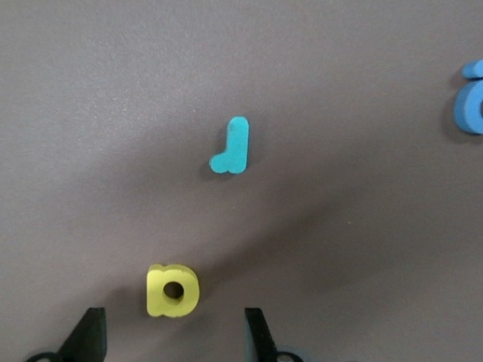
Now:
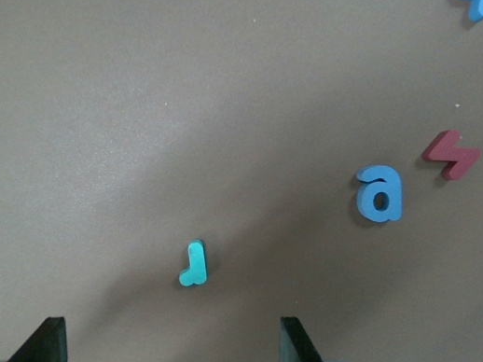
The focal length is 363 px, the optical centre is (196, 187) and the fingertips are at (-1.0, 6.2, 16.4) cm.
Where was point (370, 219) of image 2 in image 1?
[469, 131]
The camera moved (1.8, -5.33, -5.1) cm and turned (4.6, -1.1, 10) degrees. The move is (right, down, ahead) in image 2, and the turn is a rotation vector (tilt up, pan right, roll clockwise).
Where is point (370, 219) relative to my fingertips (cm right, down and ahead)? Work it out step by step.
Match in image 1: (469, 131)
Lens distortion: small
Corrected for the turn = (469, 131) rotated by (-4.6, 1.1, -10) degrees = (465, 113)
Shift in y = 113 - 219 = -106 px
Pixels from centre = 113 - 187 = -74 px
Depth = (focal length * move down - pixels from centre * move ahead) / shift = (363 * (-5.33) - (-74) * (-5.1)) / (-106) = (-1934.79 - 377.4) / (-106) = -2312.19 / (-106) = 21.8 cm
Right of the camera = (x - centre x) * depth / focal length = (370 - 196) * 21.8 / 363 = 10.4 cm
Down from the camera = (y - centre y) * depth / focal length = (219 - 187) * 21.8 / 363 = 1.9 cm
From the fingertips = (right, down, depth) - fingertips = (10.4, 1.9, 21.8) - (-1.0, 6.2, 16.4) = (11.4, -4.3, 5.4) cm
Between the fingers? no
